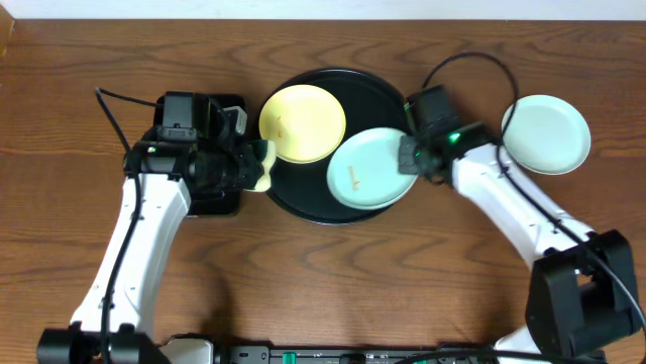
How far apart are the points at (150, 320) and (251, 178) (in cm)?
28.7
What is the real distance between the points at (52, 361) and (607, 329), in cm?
51.5
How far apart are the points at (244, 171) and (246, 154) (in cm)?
2.6
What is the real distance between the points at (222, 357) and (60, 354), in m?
0.350
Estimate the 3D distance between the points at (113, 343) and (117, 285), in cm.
5.7
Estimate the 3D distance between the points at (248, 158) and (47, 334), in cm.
35.9
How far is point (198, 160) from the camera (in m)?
0.560
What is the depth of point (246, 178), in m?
0.691
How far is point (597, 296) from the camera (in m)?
0.467
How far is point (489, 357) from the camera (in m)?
0.710
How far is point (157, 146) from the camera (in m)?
0.544
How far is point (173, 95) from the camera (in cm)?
59.2
